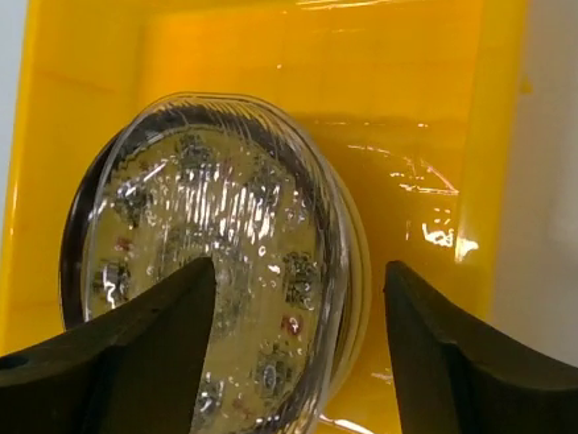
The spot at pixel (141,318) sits 9.8 cm from the camera.
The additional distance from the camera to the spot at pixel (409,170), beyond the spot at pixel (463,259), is 6.7 cm.
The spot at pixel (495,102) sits 14.5 cm from the camera.
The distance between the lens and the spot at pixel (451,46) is 20.8 cm.
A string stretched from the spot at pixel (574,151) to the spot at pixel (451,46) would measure 6.4 cm.
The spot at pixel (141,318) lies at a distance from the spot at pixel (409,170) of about 14.7 cm.
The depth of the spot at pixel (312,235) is 19.3 cm.
